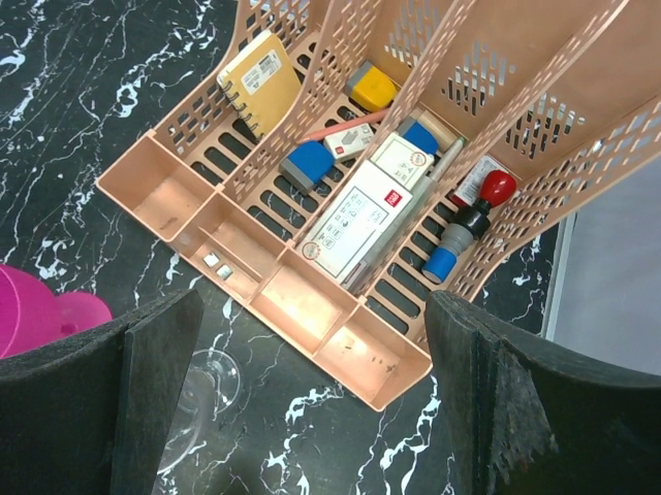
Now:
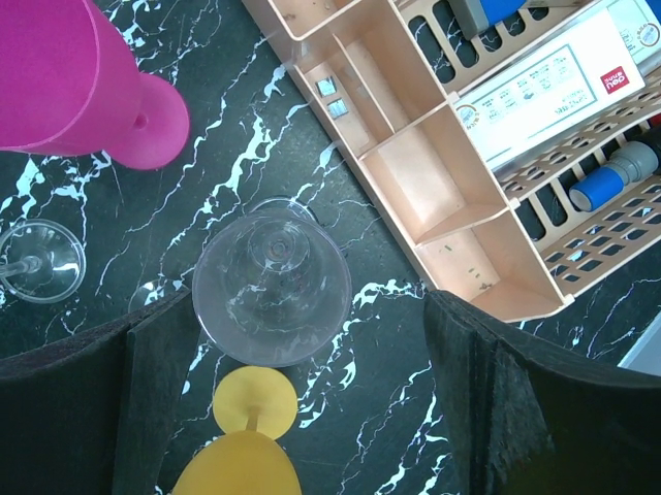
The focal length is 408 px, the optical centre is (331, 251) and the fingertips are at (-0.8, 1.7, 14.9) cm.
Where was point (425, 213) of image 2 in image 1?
[314, 327]
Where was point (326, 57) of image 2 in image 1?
[204, 239]
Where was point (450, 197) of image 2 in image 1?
[330, 308]
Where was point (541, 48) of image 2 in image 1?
[341, 192]
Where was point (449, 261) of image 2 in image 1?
[353, 358]
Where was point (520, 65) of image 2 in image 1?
[332, 206]
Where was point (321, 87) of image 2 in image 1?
[207, 260]
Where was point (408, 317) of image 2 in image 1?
[337, 416]
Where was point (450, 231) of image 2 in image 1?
[333, 335]
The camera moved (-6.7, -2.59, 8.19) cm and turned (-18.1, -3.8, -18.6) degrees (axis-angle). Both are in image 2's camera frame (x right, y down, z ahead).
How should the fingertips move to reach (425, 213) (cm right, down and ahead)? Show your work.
Match in image 1: (314, 327)
Lens distortion: small
Without the rotation = (314, 327) rotated by (18.1, 3.8, 18.6) degrees = (339, 194)
Shift in x = 339 − 425 = -86 px
Pixels from centre = 339 − 331 = 8 px
Depth = (focal length × move right − pixels from centre × move ahead) ÷ shift = (408 × (-6.7) − 8 × 8.19) ÷ (-86) = (-2733.6 − 65.52) ÷ (-86) = -2799.12 ÷ (-86) = 32.5 cm
Right of the camera = (x − centre x) × depth ÷ focal length = (425 − 331) × 32.5 ÷ 408 = 7.5 cm
Down from the camera = (y − centre y) × depth ÷ focal length = (213 − 251) × 32.5 ÷ 408 = -3.0 cm
Offset = (right, down, depth) − fingertips = (7.5, -3.0, 32.5) − (-0.8, 1.7, 14.9) = (8.3, -4.7, 17.6) cm
Between the fingers? no
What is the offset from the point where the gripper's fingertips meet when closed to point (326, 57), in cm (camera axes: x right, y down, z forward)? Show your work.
Match in image 1: (204, 239)
Lens distortion: small
Without the rotation = (204, 239) rotated by (18.1, 3.8, 18.6) degrees = (257, 69)
Shift in x = 257 − 326 = -69 px
Pixels from centre = 257 − 331 = -74 px
Depth = (focal length × move right − pixels from centre × move ahead) ÷ shift = (408 × (-6.7) − (-74) × 8.19) ÷ (-69) = (-2733.6 − (-606.06)) ÷ (-69) = -2127.54 ÷ (-69) = 30.8 cm
Right of the camera ≈ -0.3 cm
Down from the camera ≈ -14.8 cm
Offset = (right, down, depth) − fingertips = (-0.3, -14.8, 30.8) − (-0.8, 1.7, 14.9) = (0.5, -16.5, 15.9) cm
Between the fingers? no
